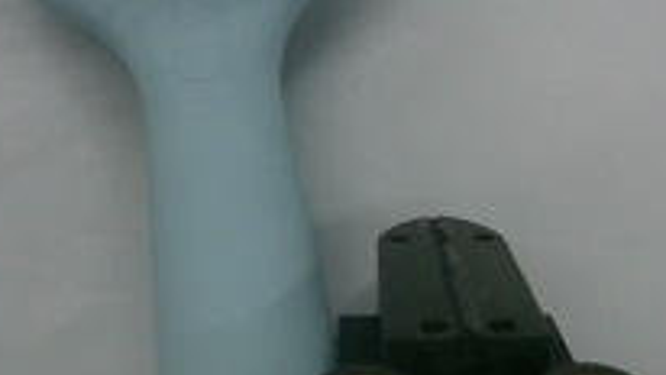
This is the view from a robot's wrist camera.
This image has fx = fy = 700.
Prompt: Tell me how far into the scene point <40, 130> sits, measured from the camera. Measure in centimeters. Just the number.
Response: 12.1

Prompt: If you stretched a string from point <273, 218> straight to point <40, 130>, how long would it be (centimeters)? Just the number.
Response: 5.5

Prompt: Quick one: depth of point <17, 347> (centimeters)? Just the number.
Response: 11.1

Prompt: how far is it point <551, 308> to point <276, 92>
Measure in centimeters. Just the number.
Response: 5.6

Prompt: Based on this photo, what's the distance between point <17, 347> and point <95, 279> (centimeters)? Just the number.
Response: 1.6

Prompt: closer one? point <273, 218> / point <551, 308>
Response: point <273, 218>

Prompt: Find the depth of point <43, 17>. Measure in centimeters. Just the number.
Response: 12.6

